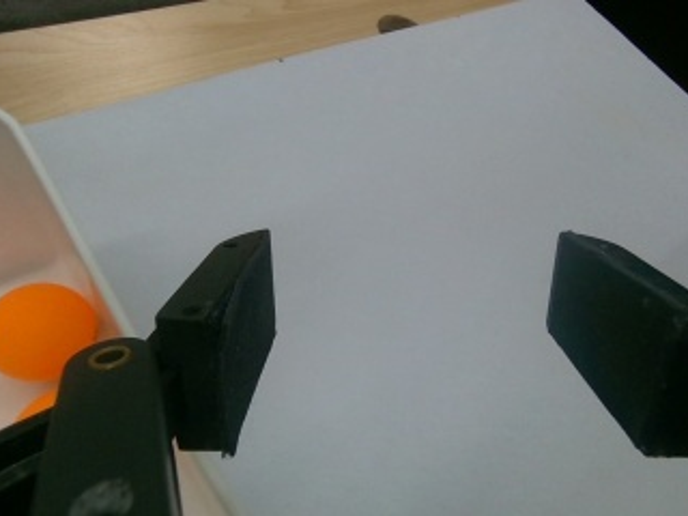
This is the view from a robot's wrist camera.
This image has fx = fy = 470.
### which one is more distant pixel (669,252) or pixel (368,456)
I think pixel (669,252).

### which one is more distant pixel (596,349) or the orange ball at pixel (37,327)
I think the orange ball at pixel (37,327).

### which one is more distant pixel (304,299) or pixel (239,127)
I think pixel (239,127).

